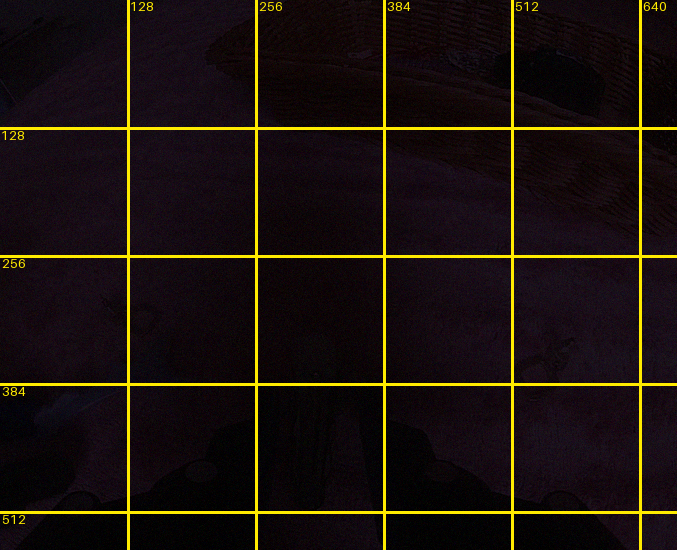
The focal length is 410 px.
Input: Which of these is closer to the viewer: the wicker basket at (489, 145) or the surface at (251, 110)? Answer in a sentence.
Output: I'd say the wicker basket at (489, 145).
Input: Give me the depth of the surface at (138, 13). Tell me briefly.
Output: Depth: 1687 millimetres.
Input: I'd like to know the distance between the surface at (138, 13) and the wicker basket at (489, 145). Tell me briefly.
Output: Somewhere around 2340 millimetres.
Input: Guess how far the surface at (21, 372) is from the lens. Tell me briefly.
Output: Approximately 136 millimetres.
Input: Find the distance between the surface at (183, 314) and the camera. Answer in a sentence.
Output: It's about 152 millimetres away.
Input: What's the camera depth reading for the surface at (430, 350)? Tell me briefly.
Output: Looks like 136 millimetres.
